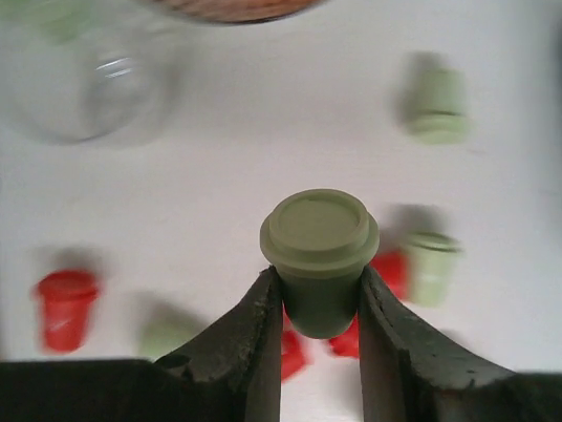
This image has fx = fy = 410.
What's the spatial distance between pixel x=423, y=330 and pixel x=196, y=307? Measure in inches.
Straight line: 8.1 inches.
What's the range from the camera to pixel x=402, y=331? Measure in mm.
About 91 millimetres from the camera.
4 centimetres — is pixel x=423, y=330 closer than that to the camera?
nope
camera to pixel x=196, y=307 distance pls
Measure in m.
Approximately 0.273 metres.
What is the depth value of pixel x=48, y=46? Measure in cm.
Somewhere near 27.2 centimetres.
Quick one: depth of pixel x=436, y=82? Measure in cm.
25.8 centimetres or so.
